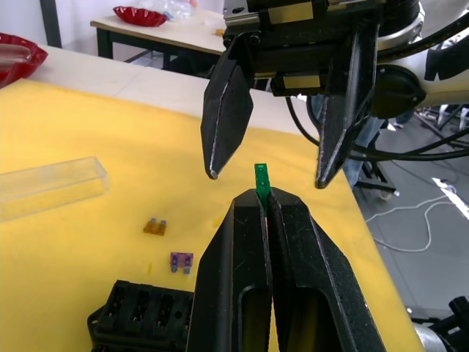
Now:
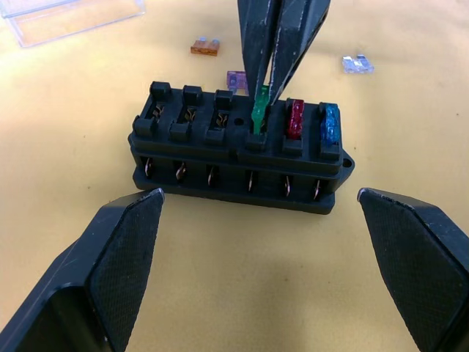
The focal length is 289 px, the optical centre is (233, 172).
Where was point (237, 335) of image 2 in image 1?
out of view
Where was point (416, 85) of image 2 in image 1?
hidden
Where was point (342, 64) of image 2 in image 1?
hidden
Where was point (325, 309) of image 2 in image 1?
out of view
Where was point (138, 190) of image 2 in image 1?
out of view
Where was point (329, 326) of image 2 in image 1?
out of view
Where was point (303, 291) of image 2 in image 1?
out of view
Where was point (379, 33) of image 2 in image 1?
hidden
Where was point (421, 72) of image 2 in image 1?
hidden
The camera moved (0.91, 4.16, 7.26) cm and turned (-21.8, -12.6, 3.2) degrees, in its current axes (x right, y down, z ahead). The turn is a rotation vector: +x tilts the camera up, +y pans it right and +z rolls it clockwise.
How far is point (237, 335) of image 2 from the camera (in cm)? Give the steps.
In image 1: out of view, so can't triangulate
Estimated depth ≈ 11.2 cm
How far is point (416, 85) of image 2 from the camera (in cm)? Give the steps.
In image 1: hidden, so can't triangulate
Estimated depth ≈ 19.7 cm
